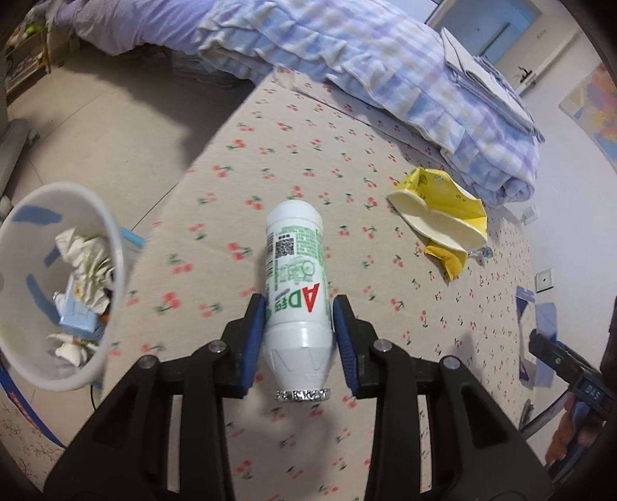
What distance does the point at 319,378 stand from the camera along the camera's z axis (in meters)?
0.090

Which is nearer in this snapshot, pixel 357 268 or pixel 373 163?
pixel 357 268

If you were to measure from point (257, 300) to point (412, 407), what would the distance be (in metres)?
0.081

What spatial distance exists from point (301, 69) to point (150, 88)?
0.661m

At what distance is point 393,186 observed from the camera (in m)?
0.273

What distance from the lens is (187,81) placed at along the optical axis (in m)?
0.650

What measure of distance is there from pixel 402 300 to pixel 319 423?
0.450 feet

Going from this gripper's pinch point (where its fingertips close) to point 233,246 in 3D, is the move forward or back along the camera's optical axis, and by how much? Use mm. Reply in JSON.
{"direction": "forward", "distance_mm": 43}

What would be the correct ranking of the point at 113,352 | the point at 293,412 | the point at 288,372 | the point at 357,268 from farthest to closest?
the point at 357,268, the point at 293,412, the point at 113,352, the point at 288,372

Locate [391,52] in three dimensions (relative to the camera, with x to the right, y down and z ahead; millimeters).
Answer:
(137, -279, 245)

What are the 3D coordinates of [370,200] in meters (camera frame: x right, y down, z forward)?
(0.077, -0.046, 0.246)

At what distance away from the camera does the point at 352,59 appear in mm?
254

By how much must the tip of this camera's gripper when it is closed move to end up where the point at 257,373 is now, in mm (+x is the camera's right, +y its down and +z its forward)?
(-28, 54, 13)

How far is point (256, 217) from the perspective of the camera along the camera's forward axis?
0.623 ft

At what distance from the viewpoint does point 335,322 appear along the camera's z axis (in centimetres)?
10.5

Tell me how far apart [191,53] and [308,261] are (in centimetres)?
61.3

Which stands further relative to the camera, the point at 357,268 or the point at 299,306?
the point at 357,268

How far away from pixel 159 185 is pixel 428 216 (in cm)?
55.0

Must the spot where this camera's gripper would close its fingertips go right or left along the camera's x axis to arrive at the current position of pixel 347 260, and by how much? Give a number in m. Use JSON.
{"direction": "right", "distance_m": 0.043}

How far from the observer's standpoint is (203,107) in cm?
62.5

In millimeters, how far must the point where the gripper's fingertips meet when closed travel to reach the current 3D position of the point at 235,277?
58

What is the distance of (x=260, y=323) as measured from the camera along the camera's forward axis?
0.100 meters

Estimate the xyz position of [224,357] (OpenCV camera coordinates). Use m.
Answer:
(-0.026, 0.039, 0.072)

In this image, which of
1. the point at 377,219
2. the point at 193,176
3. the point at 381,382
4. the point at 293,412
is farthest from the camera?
the point at 377,219

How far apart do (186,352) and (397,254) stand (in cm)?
21.1

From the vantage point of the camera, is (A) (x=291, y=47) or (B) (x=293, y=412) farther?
(A) (x=291, y=47)

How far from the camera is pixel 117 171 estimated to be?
45.3cm
